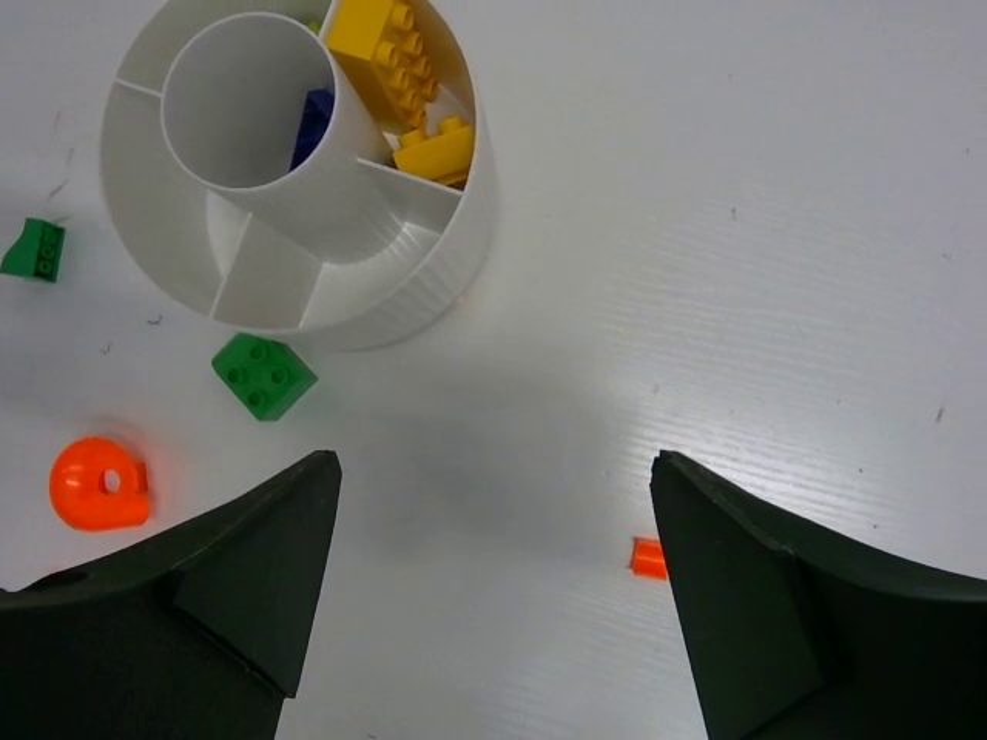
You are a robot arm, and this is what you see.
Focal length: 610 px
Suppose you stand behind the camera facing the same way. Which shoulder, left or right, is the green square brick at [262, 370] closer to?
Left

To crop this photo so the orange clip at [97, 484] is cut out but the green square brick at [262, 370] stays in, which side should be trimmed: left or right?
Left

If you convert top-origin pixel y to y-up coordinates using y' = height - y, which has the smaller y', the green square brick at [262, 370] or the orange clip?
The orange clip

If the image were cropped to keep only x < width / 2, would the orange clip be cut out?
No

